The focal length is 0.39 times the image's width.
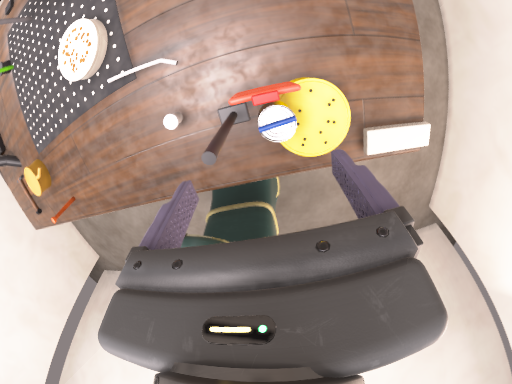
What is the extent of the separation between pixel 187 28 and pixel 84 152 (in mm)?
443

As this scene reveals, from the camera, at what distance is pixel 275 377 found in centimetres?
2.7

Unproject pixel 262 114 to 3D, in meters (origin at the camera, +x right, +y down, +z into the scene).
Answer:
(0.010, -0.119, 0.292)

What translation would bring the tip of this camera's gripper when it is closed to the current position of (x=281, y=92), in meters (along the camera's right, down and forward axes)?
(0.030, -0.118, 0.085)

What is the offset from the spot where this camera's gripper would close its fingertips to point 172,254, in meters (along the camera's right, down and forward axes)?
(-0.036, 0.036, -0.082)

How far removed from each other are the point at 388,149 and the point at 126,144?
2.069 feet

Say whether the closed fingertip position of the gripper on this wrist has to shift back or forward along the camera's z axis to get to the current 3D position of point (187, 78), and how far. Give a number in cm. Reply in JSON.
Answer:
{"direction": "forward", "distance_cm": 18.6}

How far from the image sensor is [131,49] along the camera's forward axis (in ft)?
0.950

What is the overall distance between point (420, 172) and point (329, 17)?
1.566 m

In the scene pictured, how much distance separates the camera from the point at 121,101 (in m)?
0.354

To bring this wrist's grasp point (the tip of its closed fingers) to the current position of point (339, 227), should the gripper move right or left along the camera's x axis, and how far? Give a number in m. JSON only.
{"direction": "right", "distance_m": 0.024}

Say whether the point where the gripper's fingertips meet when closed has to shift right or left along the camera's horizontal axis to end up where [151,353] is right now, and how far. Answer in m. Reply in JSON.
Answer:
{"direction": "left", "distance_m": 0.032}

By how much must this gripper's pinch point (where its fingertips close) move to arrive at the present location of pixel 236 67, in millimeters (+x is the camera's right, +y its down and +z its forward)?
(-41, -225, 177)

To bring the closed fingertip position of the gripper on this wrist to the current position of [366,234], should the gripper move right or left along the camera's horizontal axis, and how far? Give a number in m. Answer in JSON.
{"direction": "right", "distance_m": 0.032}

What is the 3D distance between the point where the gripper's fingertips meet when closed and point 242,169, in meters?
0.306

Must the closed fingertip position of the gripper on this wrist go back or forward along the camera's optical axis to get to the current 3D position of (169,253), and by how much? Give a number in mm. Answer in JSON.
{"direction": "back", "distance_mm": 82}

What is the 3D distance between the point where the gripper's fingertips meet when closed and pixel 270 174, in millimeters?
311

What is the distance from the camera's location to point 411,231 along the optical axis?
0.209 ft

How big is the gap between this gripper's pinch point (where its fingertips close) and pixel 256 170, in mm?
305

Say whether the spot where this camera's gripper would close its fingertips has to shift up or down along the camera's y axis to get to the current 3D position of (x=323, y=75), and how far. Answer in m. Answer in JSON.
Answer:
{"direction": "up", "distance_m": 0.216}
